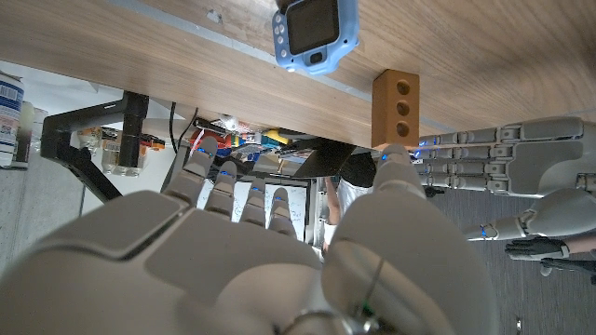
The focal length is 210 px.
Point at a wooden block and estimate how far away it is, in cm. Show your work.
Location: (396, 105)
Opposite edges: (372, 108), (419, 108)
Apparent size = 419 − 372 = 47 px
Physical size ≈ 6.5 cm
Distance from the camera = focal length × physical size / apparent size = 210 × 6.5 / 47 = 29.0 cm
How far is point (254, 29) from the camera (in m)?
0.237
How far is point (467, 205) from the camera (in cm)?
152.7
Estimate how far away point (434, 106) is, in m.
0.396
